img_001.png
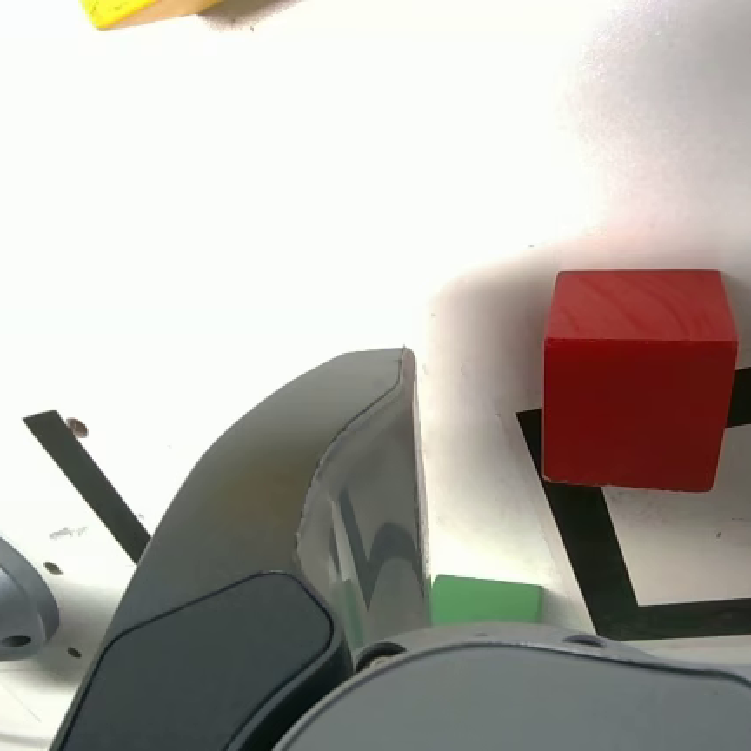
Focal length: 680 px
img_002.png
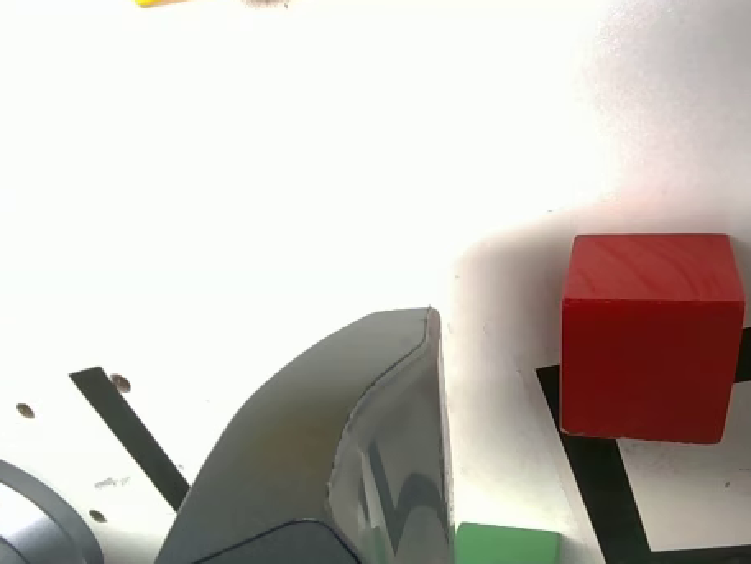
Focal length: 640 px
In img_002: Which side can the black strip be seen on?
left
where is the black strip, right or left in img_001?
left
